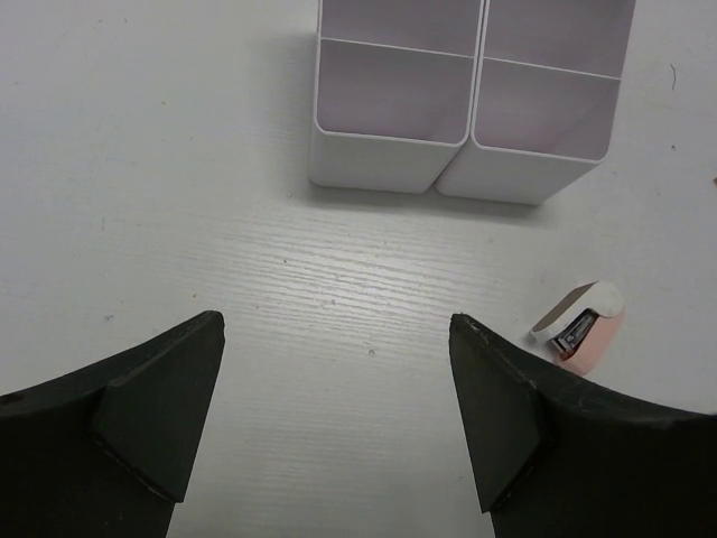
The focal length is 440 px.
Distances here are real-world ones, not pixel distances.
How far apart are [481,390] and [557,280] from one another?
253mm

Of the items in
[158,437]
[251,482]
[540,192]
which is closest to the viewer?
[158,437]

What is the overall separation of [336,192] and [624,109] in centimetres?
27.4

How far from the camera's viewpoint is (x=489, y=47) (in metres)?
0.315

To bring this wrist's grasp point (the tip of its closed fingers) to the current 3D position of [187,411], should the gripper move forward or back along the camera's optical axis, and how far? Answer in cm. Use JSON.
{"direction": "back", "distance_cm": 3.1}

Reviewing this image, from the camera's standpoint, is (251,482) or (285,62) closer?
(251,482)

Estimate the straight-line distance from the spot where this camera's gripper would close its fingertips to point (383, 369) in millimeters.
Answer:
155

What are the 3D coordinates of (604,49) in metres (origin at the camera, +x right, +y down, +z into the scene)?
(0.168, -0.148, 0.288)

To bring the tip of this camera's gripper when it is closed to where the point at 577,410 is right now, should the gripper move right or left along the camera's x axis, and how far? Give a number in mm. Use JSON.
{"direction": "right", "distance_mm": 40}

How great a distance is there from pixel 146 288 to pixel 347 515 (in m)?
0.192

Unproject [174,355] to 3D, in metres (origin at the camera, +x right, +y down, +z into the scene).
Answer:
(-0.044, 0.021, 0.109)

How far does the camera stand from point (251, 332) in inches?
11.36

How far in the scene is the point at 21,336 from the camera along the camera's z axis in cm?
26.8

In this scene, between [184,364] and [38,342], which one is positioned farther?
[38,342]

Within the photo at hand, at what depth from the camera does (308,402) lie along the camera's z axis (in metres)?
0.282

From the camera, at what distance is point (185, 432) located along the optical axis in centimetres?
11.7

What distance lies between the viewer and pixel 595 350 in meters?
0.295

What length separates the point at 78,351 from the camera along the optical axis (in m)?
0.270

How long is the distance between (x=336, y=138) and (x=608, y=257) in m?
0.237

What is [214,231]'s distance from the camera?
0.303 m

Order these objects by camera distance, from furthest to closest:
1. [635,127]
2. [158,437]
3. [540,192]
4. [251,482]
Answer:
[635,127] → [540,192] → [251,482] → [158,437]

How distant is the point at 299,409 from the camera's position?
280 mm

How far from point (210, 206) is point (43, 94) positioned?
0.146m

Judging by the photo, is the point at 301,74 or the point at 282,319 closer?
the point at 282,319

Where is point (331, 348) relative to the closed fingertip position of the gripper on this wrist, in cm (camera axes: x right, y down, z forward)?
(-0.7, 3.3, 14.4)

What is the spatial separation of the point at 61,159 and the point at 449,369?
0.998 feet

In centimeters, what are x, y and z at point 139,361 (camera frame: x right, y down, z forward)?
(-4.7, 2.0, 9.8)
